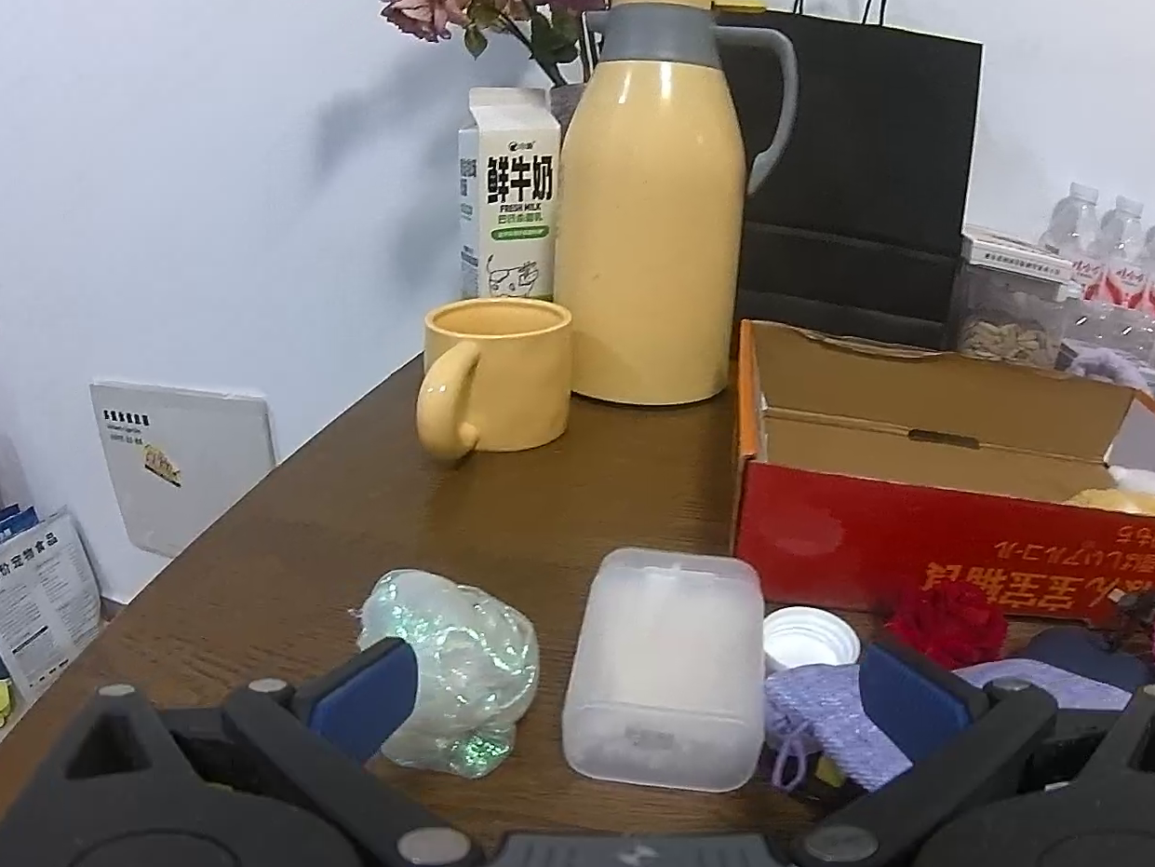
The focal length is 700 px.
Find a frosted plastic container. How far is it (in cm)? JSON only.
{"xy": [667, 671], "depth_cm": 21.8}
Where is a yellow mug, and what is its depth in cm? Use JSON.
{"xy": [496, 390], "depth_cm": 41.1}
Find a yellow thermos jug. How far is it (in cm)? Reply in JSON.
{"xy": [656, 175], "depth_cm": 43.9}
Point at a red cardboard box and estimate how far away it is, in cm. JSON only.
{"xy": [838, 478], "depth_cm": 27.4}
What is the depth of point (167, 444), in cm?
93.5
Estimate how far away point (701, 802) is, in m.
0.213
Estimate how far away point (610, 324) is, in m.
0.485
